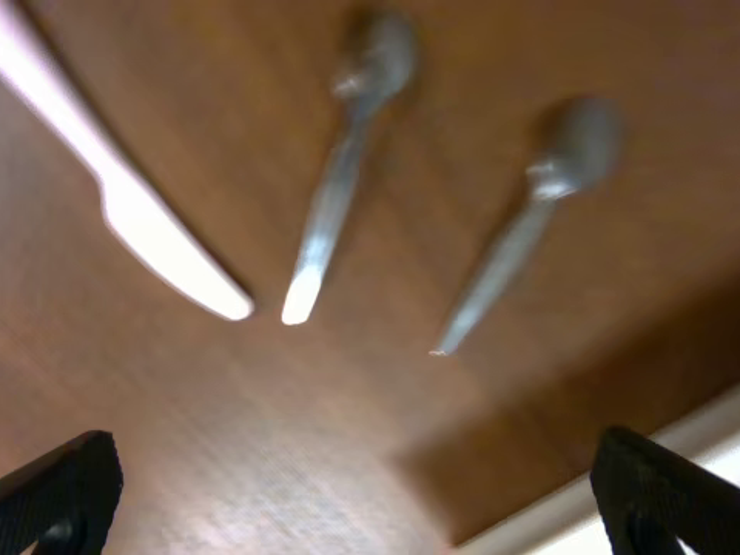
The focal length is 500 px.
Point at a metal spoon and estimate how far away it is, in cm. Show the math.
Pixel: (577, 162)
Edges: (482, 317), (610, 104)
Apparent size = sqrt((610 - 482)**2 + (317 - 104)**2) = 249 px
Real size ~ 10.8 cm
Distance from the camera = focal length * real size / apparent size = 500 * 10.8 / 249 = 21.7 cm
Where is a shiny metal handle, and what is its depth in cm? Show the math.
Pixel: (333, 198)
Edges: (293, 324), (358, 117)
Apparent size = sqrt((358 - 293)**2 + (324 - 117)**2) = 217 px
Real size ~ 9.7 cm
Distance from the camera = focal length * real size / apparent size = 500 * 9.7 / 217 = 22.4 cm
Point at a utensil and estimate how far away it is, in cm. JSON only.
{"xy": [131, 208], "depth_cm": 21.1}
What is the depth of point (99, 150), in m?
0.202
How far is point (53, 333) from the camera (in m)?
0.228
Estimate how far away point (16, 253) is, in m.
0.216
